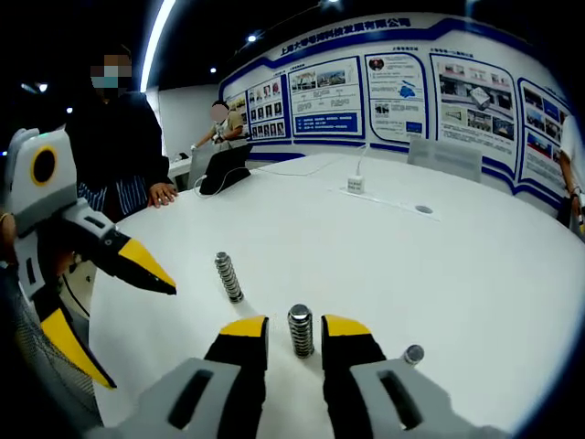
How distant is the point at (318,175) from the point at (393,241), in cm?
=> 43.1 centimeters
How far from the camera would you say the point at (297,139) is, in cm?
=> 275.5 centimeters
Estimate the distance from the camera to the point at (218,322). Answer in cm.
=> 16.2 centimeters
